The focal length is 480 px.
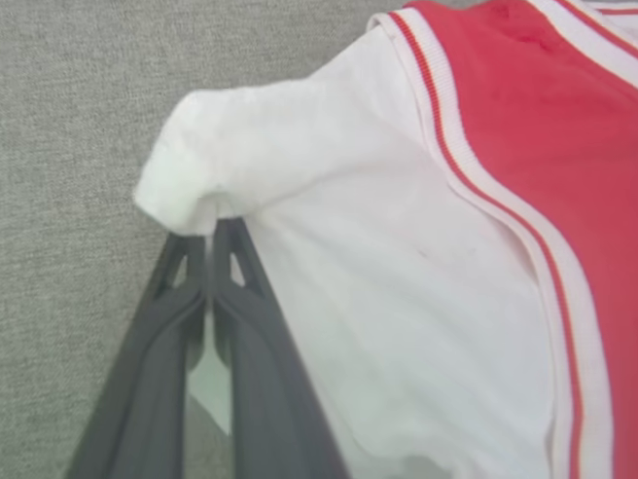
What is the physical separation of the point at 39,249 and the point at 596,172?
192mm

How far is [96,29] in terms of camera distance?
0.16 m

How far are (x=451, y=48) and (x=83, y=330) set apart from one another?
15.8 centimetres

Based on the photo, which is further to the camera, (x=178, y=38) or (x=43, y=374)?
(x=178, y=38)

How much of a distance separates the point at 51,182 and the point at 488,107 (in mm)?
154

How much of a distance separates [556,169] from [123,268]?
153mm

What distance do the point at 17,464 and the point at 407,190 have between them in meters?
0.14

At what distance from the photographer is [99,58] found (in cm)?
15.6

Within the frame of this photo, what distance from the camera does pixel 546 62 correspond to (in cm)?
19.1

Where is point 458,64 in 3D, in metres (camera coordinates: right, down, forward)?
(0.050, -0.063, 0.177)

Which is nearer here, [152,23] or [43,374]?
[43,374]

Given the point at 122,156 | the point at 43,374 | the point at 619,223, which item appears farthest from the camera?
the point at 619,223

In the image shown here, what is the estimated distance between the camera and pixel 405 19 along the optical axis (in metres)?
0.17

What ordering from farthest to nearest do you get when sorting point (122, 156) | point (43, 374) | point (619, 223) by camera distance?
point (619, 223)
point (122, 156)
point (43, 374)

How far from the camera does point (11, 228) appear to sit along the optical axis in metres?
0.13

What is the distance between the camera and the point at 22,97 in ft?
0.47

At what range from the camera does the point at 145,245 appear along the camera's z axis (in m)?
0.14

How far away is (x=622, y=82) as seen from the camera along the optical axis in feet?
0.65

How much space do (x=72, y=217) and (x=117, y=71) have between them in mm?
57

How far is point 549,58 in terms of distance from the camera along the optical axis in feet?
0.63

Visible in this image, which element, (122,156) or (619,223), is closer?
(122,156)

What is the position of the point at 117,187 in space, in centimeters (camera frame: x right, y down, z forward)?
(-6.6, -1.7, 14.6)

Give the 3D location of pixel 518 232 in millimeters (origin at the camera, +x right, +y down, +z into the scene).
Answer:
(63, -3, 167)
